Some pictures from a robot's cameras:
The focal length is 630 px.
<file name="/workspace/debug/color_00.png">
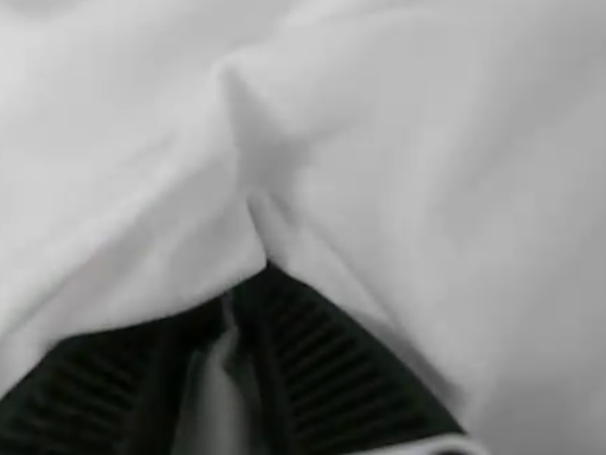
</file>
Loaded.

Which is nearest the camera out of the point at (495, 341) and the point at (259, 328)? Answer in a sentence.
Comparing the point at (495, 341) with the point at (259, 328), the nearer to the camera is the point at (259, 328).
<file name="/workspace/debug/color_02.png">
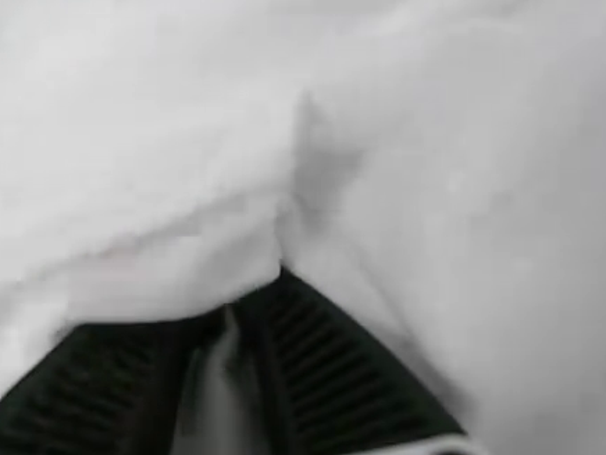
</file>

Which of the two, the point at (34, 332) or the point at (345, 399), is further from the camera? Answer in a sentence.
Comparing the point at (345, 399) and the point at (34, 332), the more distant object is the point at (34, 332).
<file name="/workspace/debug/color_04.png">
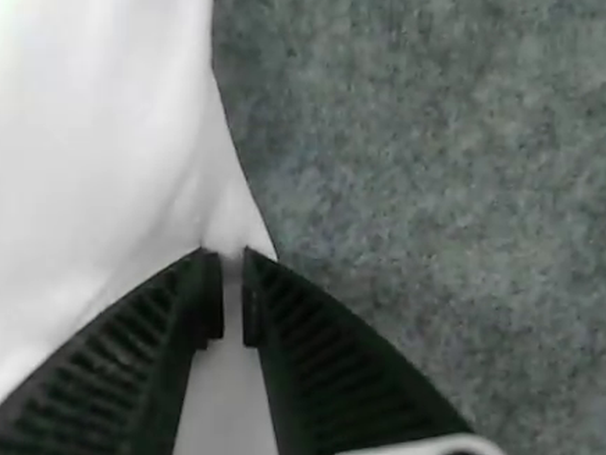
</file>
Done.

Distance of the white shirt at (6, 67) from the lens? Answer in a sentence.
Seen from the camera, the white shirt at (6, 67) lies at a depth of 107 mm.
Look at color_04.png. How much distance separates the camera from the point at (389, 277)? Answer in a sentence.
The z-distance from the camera to the point at (389, 277) is 132 mm.
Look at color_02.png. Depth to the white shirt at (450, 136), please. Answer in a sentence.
The range from the camera to the white shirt at (450, 136) is 135 mm.
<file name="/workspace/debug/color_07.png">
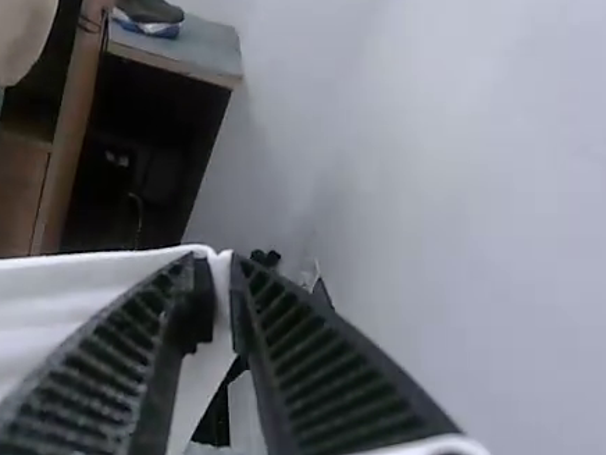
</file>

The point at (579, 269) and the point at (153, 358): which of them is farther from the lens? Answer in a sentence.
Seen from the camera, of the point at (579, 269) and the point at (153, 358) the further one is the point at (579, 269).
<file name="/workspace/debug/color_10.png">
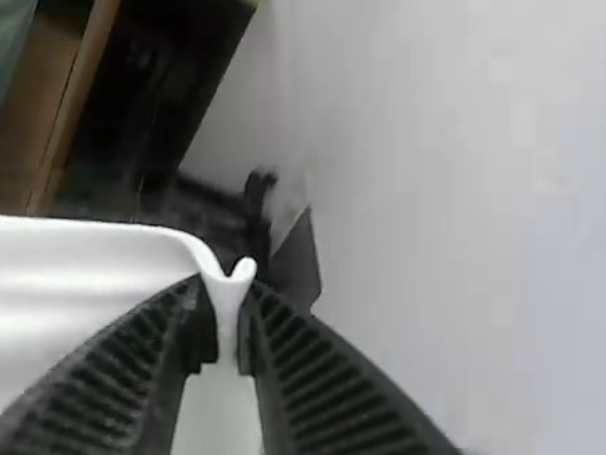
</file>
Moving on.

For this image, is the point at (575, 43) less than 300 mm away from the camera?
No
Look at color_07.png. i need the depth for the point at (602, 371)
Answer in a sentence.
The camera is separated from the point at (602, 371) by 653 mm.
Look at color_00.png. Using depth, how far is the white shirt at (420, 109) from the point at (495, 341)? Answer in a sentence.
The point at (495, 341) lies at a distance from the white shirt at (420, 109) of about 52 mm.
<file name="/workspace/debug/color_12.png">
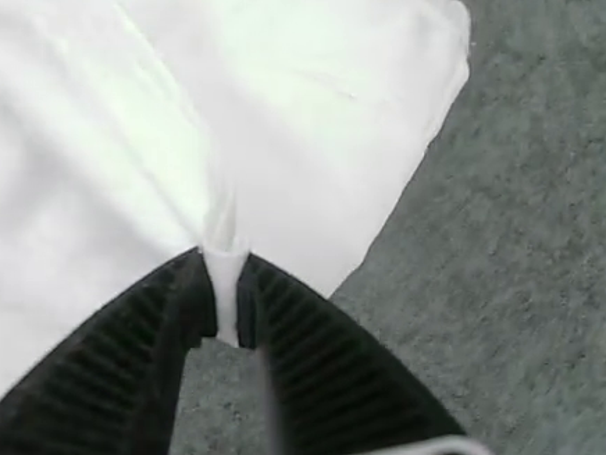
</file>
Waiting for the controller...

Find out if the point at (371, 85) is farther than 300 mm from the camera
No
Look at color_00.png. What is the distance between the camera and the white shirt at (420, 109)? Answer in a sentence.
The image puts the white shirt at (420, 109) at a depth of 131 mm.
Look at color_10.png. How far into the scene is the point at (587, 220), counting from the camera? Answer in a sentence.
Looking through the camera, the point at (587, 220) is about 618 mm away.
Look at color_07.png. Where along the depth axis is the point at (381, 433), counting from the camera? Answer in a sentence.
The camera is separated from the point at (381, 433) by 87 mm.
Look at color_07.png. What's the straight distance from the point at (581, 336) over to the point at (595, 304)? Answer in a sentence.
The actual distance between the point at (581, 336) and the point at (595, 304) is close to 38 mm.
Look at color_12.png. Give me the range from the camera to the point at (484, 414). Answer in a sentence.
From where the picture was taken, the point at (484, 414) is about 298 mm away.
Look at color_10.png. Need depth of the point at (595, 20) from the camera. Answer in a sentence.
Relative to the camera, the point at (595, 20) sits at a depth of 662 mm.
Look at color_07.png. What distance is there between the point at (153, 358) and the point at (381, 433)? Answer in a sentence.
Measured point to point, the point at (153, 358) and the point at (381, 433) are 37 mm apart.
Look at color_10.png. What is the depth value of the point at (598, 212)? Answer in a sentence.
From where the picture was taken, the point at (598, 212) is about 607 mm away.
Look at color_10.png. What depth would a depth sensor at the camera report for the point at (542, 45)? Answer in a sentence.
The point at (542, 45) lies at roughly 734 mm from the camera.
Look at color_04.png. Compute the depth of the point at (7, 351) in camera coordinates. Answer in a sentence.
The point at (7, 351) lies at roughly 122 mm from the camera.
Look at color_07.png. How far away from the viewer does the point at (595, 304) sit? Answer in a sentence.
From the look of it, the point at (595, 304) is 676 mm from the camera.
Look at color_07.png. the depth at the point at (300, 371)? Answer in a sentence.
The distance from the camera to the point at (300, 371) is 97 mm.
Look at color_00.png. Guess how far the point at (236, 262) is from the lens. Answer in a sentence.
Measured from the camera, the point at (236, 262) is 130 mm away.
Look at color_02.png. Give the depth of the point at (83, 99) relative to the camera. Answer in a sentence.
The point at (83, 99) is at a depth of 122 mm.
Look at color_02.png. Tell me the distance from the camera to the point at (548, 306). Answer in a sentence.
The point at (548, 306) has a depth from the camera of 143 mm.
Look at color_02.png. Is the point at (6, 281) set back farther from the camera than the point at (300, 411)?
Yes
